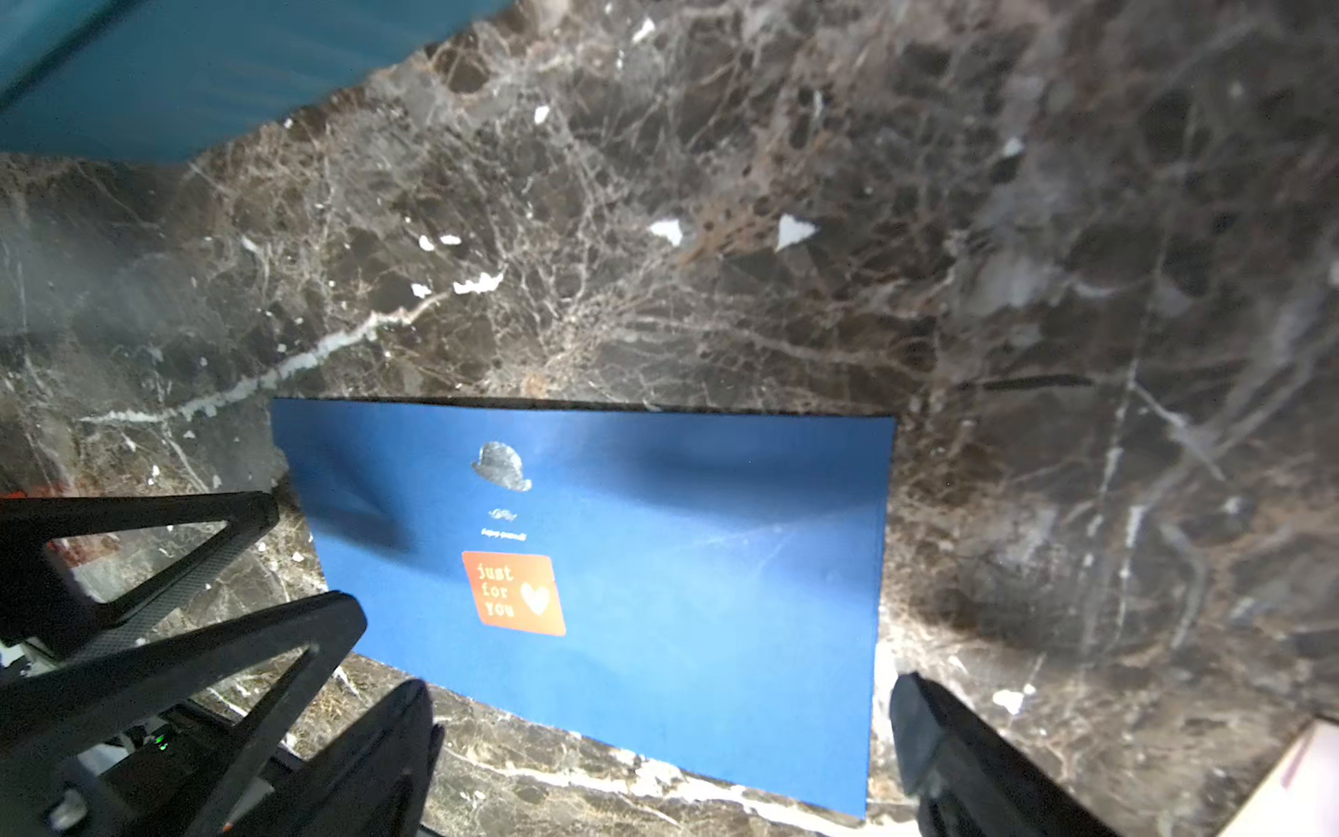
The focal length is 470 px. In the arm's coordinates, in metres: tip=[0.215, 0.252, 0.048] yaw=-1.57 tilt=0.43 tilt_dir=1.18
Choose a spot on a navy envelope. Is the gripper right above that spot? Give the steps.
Navy envelope: pixel (651, 543)
Where the gripper would land: (720, 585)
Error right in the picture ~ -0.020 m
Error up in the picture ~ 0.008 m
Picture right, in the arm's axes = (cos(yaw), sin(yaw)) = (cos(-1.57), sin(-1.57)) = (0.001, -1.000)
Picture up, in the arm's axes = (-sin(yaw), cos(yaw)) = (1.000, 0.001)
Move = error right * picture right + error up * picture up = -0.020 * (0.001, -1.000) + 0.008 * (1.000, 0.001) = (0.008, 0.020) m
Goal = tip + move = (0.215, 0.252) + (0.008, 0.020) = (0.223, 0.272) m
Distance to move = sqrt(0.008**2 + 0.020**2) = 0.022 m
Lined up (within 0.02 m)? 0.022 >= 0.02, so no
